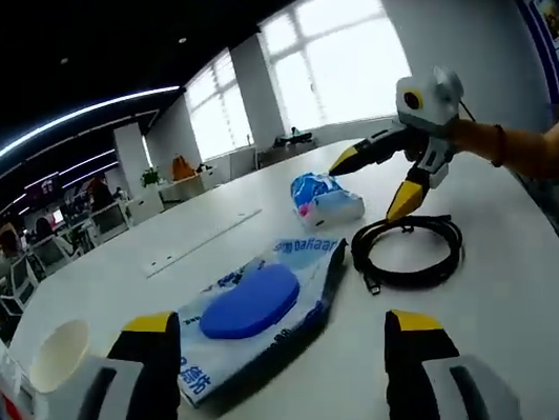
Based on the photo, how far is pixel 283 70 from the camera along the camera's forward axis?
2416 mm

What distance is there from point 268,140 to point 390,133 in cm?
282.3

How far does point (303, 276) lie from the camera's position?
0.205 metres

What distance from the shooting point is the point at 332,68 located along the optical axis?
2.019m

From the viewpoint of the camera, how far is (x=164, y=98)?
415.2 centimetres

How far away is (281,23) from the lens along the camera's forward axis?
2.111 meters

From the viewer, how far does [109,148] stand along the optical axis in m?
4.244

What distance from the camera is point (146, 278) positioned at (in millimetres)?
323

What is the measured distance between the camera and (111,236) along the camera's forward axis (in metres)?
1.995

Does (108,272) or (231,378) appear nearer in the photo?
(231,378)

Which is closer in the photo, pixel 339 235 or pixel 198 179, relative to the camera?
pixel 339 235

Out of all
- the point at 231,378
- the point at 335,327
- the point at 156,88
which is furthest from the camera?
the point at 156,88

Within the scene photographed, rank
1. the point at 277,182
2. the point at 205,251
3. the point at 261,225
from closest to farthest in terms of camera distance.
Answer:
1. the point at 205,251
2. the point at 261,225
3. the point at 277,182

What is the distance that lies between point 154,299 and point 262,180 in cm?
69.5

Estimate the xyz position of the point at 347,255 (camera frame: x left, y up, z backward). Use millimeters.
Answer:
(-80, -54, -251)

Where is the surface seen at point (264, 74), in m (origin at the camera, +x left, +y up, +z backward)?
(0.215, 1.801, -2.543)

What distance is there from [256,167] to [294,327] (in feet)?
8.562

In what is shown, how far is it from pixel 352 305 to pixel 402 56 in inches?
90.25

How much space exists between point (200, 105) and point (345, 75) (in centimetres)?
292.5

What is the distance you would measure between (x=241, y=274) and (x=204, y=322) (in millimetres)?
81

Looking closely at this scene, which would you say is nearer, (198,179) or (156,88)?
(198,179)

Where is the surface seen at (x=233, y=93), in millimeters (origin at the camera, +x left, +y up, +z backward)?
(732, 1832, -3089)

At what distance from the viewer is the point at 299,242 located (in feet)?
0.839
